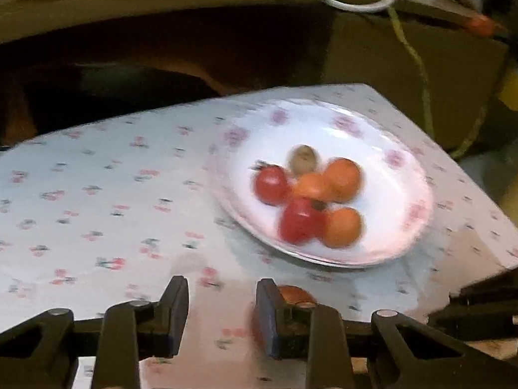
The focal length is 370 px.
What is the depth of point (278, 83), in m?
0.514
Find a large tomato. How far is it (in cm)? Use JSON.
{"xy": [300, 221], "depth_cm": 23.7}
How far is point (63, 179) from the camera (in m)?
0.294
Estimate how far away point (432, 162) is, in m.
0.352
